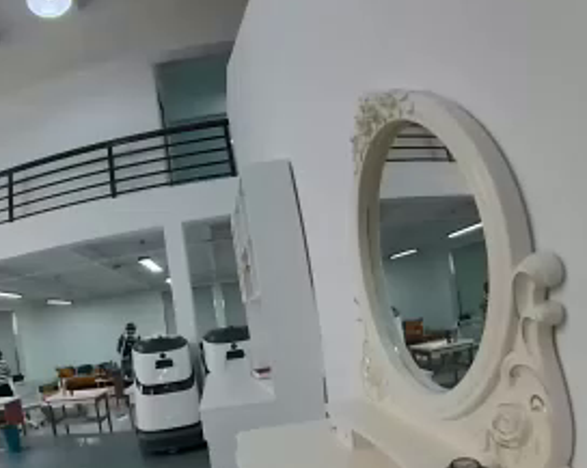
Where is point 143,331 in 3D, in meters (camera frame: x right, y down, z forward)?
(-2.351, 1.507, 4.634)

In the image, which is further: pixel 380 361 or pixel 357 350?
pixel 357 350

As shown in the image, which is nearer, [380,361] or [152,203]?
[380,361]

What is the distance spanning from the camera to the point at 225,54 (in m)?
4.38

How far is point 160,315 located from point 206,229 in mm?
1880

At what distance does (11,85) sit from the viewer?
3.52 meters

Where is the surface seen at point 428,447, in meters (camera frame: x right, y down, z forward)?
(0.305, 0.413, 0.593)

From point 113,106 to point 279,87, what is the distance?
3282 millimetres

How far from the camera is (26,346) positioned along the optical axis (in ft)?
13.06

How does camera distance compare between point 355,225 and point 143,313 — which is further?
point 143,313

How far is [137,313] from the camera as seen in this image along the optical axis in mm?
4702

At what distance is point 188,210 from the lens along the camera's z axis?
370.2cm

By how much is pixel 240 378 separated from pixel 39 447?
2724 millimetres

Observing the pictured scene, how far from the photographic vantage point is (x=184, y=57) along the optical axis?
422.0 centimetres

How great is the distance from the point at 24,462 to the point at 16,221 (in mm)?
2969

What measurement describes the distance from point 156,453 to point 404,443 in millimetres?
2619

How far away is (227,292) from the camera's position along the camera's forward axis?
4.77 metres

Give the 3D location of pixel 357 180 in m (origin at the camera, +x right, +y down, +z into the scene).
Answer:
(0.173, -0.147, 0.939)

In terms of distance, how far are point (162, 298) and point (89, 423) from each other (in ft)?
7.72

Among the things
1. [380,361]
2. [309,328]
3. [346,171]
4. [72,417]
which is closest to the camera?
[380,361]

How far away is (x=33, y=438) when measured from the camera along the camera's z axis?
8.311 ft

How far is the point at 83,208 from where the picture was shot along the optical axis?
3447mm

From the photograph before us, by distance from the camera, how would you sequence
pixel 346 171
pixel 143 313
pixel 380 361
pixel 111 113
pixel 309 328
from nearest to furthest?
pixel 380 361, pixel 346 171, pixel 309 328, pixel 111 113, pixel 143 313
